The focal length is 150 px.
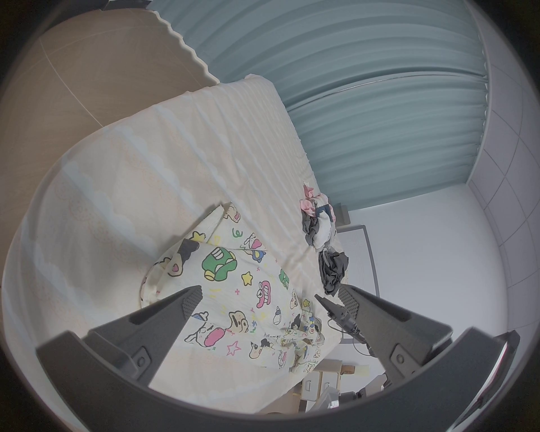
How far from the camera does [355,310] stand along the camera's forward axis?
0.069m

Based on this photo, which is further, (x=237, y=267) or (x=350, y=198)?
(x=350, y=198)

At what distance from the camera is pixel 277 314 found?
0.254 m

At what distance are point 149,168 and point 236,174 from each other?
169 mm

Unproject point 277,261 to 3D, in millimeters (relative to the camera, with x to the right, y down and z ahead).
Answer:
(20, 113, 359)

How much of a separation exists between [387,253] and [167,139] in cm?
220.2

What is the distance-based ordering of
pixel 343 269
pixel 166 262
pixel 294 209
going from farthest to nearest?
pixel 343 269 > pixel 294 209 > pixel 166 262

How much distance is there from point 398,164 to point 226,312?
2090 millimetres

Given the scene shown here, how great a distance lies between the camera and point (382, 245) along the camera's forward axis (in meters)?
1.601

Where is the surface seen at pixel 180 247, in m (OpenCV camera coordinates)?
(-0.091, 0.032, 0.135)

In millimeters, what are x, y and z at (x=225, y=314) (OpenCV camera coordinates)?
(-55, 123, 158)

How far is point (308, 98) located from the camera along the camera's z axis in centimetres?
98.9

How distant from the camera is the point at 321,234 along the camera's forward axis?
0.636 metres

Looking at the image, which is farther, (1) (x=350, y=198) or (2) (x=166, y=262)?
(1) (x=350, y=198)

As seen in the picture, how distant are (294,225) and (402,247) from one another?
6.232 ft

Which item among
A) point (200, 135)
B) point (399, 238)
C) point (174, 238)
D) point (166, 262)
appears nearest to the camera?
point (166, 262)

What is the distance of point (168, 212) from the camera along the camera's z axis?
0.150m

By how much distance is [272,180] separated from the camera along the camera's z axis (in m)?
0.437

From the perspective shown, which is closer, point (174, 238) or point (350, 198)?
point (174, 238)

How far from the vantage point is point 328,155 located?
143.5 cm

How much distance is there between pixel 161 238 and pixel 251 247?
0.142 m

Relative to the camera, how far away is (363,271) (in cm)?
152.2

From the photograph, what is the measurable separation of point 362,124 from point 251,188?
56.13 inches
